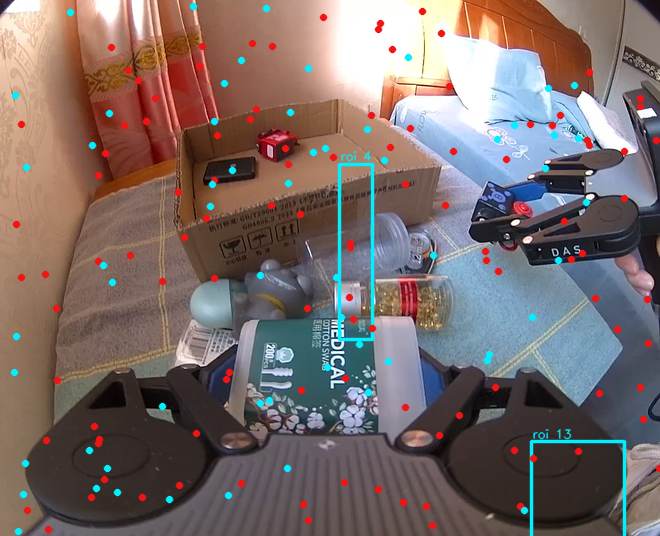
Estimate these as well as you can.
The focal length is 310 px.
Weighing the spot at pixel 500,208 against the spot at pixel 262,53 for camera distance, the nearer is the spot at pixel 500,208.
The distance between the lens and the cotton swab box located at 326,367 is 121 mm.
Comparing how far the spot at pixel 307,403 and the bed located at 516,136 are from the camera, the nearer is the spot at pixel 307,403.
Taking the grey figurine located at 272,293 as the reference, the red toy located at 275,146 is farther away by 160 mm.
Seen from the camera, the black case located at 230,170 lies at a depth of 368 mm.
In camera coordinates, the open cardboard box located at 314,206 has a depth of 252 mm.
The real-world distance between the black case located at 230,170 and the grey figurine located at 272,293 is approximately 226 mm.
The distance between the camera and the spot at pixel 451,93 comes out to 1021 mm.
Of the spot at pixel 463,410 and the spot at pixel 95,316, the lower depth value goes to the spot at pixel 463,410.
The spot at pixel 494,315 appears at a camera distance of 256 mm.
